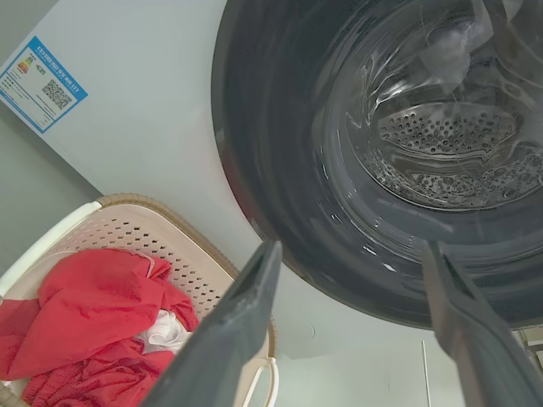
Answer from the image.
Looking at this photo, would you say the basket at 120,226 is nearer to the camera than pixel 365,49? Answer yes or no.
no
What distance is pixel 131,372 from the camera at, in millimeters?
421 millimeters
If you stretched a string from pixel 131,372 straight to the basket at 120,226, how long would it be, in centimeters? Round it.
17 centimeters
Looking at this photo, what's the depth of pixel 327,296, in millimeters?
471 millimeters
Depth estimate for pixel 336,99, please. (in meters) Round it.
0.37 meters
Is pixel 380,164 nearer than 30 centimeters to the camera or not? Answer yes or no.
no
